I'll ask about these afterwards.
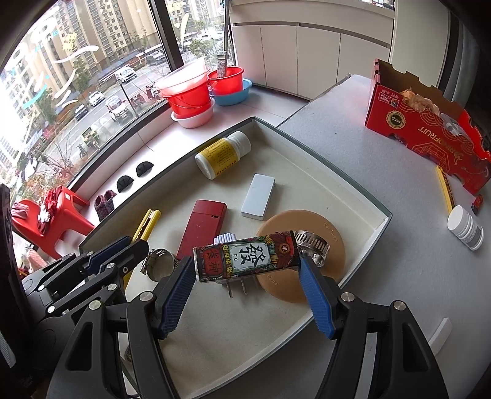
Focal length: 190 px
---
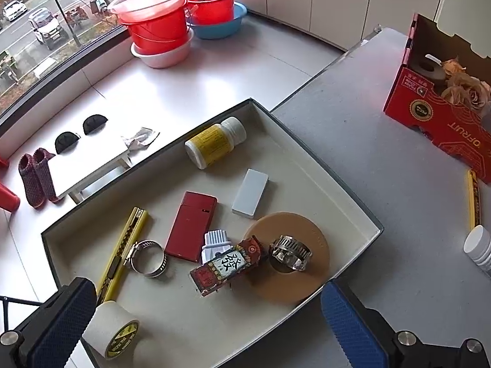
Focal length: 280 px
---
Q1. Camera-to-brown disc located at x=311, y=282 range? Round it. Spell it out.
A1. Nine inches.

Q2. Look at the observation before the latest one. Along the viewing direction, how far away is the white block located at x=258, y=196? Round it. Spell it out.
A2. Eight inches.

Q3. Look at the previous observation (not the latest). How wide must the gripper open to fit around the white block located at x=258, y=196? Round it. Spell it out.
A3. One inch.

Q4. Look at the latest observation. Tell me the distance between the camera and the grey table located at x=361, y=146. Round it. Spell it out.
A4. Twelve inches.

